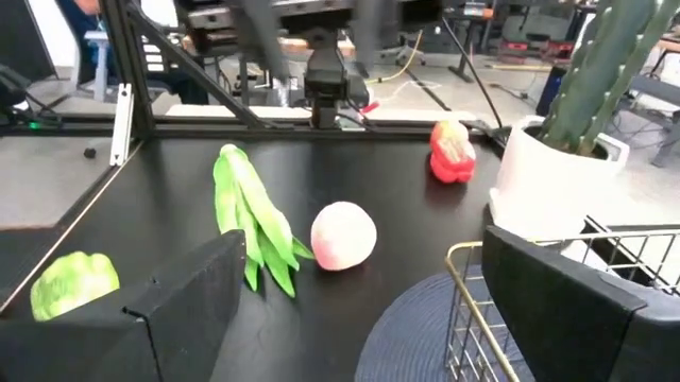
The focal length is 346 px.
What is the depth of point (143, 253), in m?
0.413
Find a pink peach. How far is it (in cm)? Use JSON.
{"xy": [343, 236], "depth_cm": 38.2}
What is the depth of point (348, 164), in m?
0.632
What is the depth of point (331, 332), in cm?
33.8
